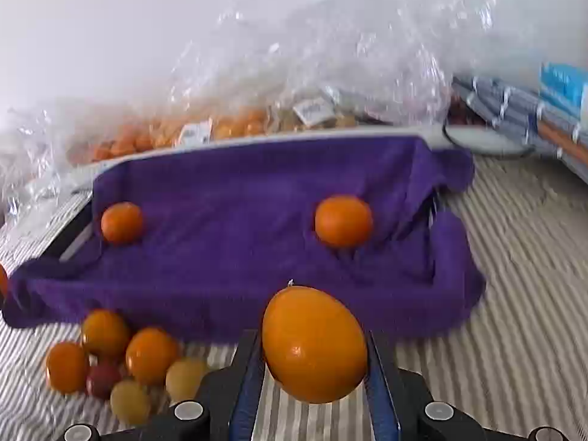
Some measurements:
### Can I get the width of the yellow fruit at (314, 345)? Roughly is fine.
3 centimeters

### How far back from the lens is the yellow fruit at (314, 345)? Roughly is fine.
10 centimeters

### what depth is the purple towel at
Roughly is fine.
30 centimeters

